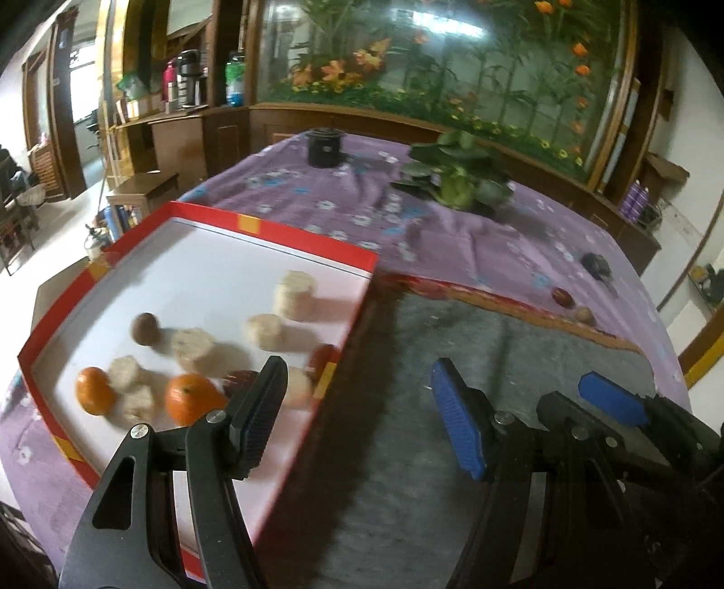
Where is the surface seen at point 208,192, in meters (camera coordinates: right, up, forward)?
(-0.208, 0.144, 0.329)

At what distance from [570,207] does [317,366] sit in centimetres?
156.8

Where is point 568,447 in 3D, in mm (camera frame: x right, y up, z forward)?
(63, -45, 56)

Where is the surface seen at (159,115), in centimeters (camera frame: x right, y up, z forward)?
(-114.0, 103.4, 103.3)

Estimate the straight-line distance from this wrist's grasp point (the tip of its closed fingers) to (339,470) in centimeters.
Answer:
6.5

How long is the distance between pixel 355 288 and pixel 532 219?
0.41m

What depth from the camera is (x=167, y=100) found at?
1052 mm

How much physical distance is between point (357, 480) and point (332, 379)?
0.205 ft

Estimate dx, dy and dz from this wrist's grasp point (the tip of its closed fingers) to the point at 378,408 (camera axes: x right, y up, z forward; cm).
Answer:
(1.3, -3.7, 3.6)

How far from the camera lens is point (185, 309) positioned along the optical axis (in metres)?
0.20

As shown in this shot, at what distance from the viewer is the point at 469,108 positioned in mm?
998

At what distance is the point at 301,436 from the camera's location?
0.13 meters

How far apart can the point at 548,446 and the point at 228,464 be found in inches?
3.72

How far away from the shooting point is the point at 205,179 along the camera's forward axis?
1.23 m

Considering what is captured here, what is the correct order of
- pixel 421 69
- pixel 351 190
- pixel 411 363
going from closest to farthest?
pixel 411 363 → pixel 351 190 → pixel 421 69

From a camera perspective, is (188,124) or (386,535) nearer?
(386,535)

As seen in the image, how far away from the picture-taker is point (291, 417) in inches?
6.16

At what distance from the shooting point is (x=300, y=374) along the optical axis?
0.548 feet

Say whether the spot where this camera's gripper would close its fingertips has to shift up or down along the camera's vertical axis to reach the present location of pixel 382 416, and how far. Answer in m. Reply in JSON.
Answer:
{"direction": "down", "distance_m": 0.041}

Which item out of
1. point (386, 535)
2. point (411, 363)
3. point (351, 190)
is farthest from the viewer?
point (351, 190)

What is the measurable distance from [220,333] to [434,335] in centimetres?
16.5

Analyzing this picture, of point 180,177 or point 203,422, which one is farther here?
point 180,177

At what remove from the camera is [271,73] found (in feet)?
3.27

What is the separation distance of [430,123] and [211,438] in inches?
53.18

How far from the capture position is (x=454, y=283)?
26.9cm

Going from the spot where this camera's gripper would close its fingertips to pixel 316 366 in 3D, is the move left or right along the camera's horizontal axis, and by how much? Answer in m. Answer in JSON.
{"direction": "left", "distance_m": 0.027}
